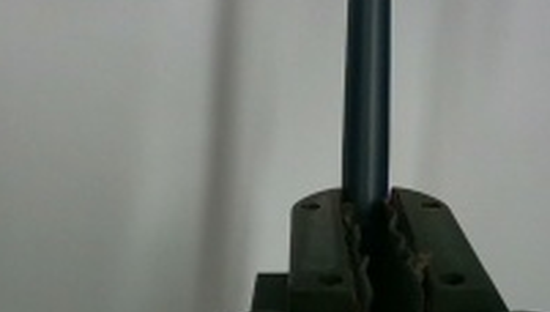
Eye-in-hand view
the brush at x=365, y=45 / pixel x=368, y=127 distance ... 0.5 inches
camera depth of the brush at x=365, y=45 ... 3.7 inches
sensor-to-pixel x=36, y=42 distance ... 7.4 inches
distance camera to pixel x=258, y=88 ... 7.4 inches
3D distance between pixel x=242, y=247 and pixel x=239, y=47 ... 2.4 inches
